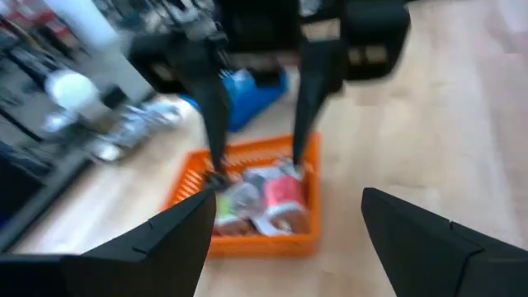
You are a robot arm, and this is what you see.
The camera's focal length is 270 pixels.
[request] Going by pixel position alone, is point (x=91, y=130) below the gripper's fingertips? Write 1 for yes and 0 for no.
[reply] 0
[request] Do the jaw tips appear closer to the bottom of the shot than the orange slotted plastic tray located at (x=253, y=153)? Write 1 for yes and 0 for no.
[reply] 1
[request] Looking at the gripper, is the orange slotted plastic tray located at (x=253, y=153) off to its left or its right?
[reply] left
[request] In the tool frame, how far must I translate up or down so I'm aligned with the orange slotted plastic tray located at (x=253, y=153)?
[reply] down by 4.3cm
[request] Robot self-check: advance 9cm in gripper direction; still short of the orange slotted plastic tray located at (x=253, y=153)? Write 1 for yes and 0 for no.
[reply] 1
